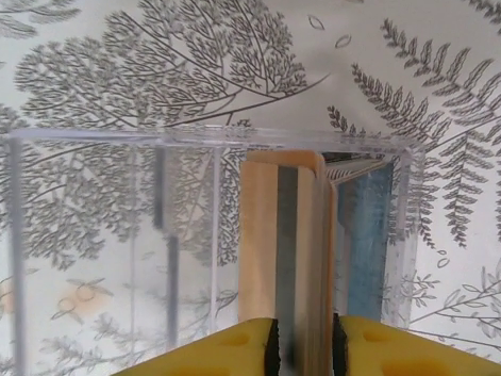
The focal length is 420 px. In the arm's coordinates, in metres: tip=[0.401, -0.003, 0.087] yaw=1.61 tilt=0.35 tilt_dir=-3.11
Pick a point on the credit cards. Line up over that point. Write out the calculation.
Credit cards: at (367, 242)
Going straight down, the gripper lands at: (305, 327)
Gap right in the image ~ 0.026 m
Gap up in the image ~ 0.004 m
Image right, in the arm's axes = (cos(yaw), sin(yaw)) = (cos(1.61), sin(1.61)) = (-0.039, 0.999)
Image up, in the arm's axes = (-sin(yaw), cos(yaw)) = (-0.999, -0.039)
Move = gap right * image right + gap up * image up = 0.026 * (-0.039, 0.999) + 0.004 * (-0.999, -0.039) = (-0.005, 0.026) m
Goal = tip + move = (0.401, -0.003) + (-0.005, 0.026) = (0.396, 0.023) m
Length of the move = sqrt((-0.005)**2 + 0.026**2) = 0.026 m
Lined up to begin with (within 0.02 m)? 0.026 >= 0.02, so no
